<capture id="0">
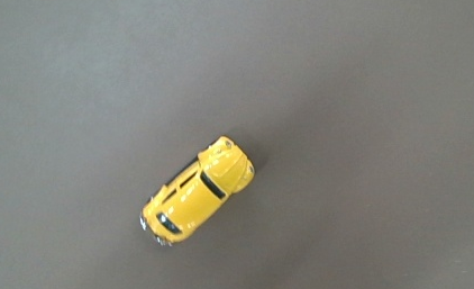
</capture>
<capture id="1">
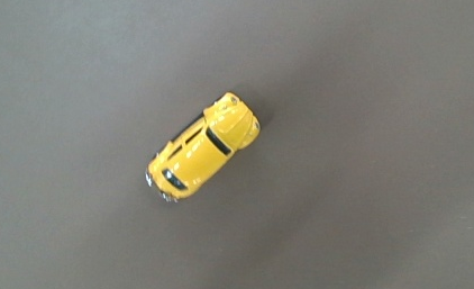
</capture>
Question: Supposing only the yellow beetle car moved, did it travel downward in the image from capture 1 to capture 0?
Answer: Yes.

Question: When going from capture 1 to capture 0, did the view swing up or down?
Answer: Up.

